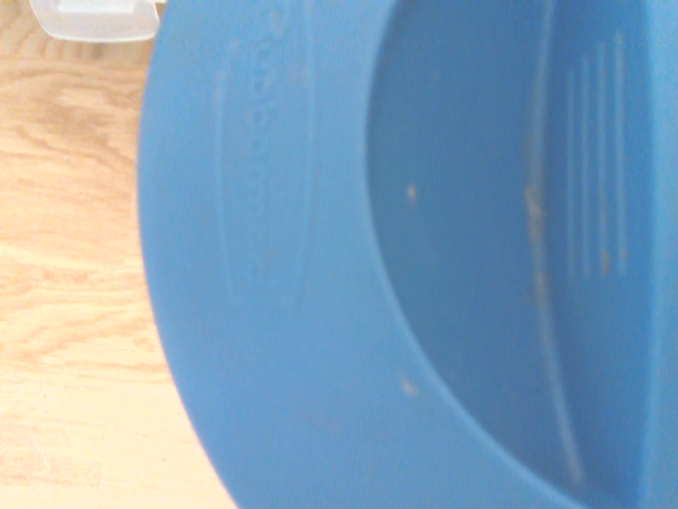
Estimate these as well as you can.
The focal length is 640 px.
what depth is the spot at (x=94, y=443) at I'd estimate 305 mm.
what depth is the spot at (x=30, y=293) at I'd estimate 308 mm.
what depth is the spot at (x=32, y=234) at I'd estimate 310 mm.
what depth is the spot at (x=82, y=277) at I'd estimate 310 mm.
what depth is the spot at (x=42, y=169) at I'd estimate 312 mm.
